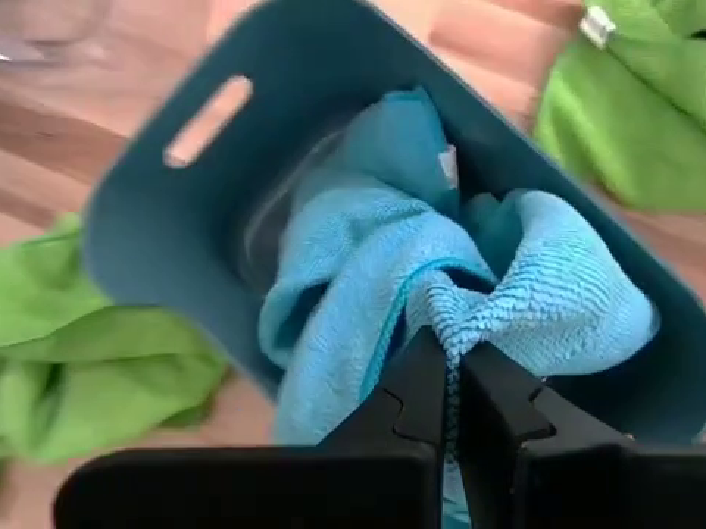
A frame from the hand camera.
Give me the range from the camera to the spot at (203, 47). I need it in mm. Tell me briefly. Close to 358 mm.
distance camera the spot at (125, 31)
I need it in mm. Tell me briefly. 371 mm, roughly.
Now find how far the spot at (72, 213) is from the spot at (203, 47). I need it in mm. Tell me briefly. About 154 mm, straight-line.
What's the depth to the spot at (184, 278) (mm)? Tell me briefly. That's 274 mm.
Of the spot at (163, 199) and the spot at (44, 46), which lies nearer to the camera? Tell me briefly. Closer: the spot at (163, 199)
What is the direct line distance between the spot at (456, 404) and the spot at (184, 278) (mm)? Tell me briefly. It's about 218 mm.
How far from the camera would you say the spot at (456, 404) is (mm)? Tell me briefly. The camera is 87 mm from the spot at (456, 404).
